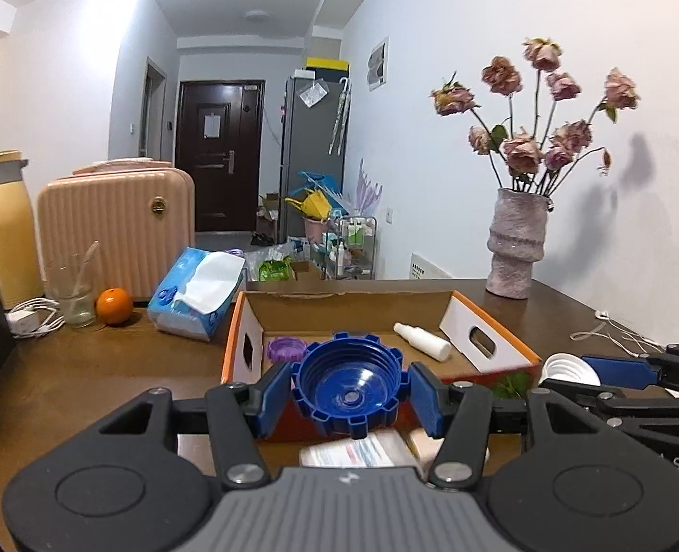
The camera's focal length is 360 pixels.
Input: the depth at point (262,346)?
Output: 47.7 cm
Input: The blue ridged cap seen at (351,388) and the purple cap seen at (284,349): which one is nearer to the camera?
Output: The blue ridged cap
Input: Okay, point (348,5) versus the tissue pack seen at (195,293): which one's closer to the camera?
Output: The tissue pack seen at (195,293)
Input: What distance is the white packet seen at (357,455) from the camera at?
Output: 24.8 cm
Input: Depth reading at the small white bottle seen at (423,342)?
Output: 48.4 cm
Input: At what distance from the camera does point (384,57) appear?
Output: 204.0 cm
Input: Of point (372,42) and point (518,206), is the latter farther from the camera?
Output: Nope
